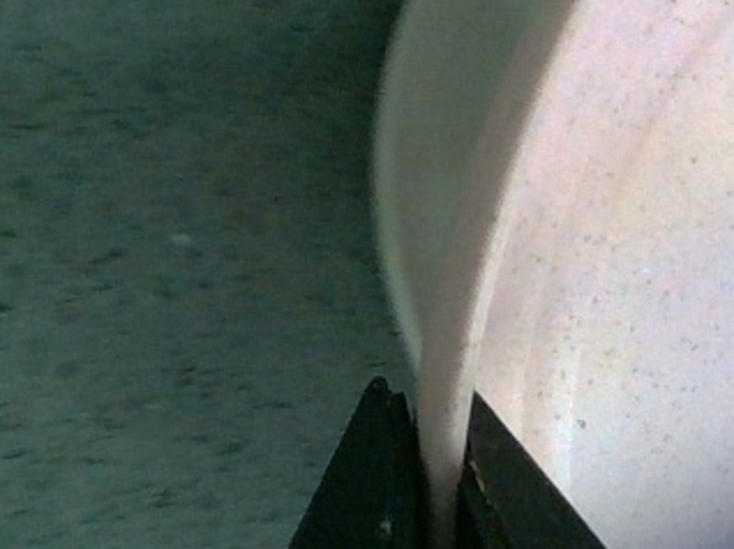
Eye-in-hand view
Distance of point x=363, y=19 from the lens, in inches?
Estimated at 10.2 in.
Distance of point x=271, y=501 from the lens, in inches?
Estimated at 9.1 in.
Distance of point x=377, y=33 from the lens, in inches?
Estimated at 10.3 in.
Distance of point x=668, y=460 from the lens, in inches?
Estimated at 5.2 in.
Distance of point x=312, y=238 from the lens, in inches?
Estimated at 9.6 in.
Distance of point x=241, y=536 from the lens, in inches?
Estimated at 8.9 in.
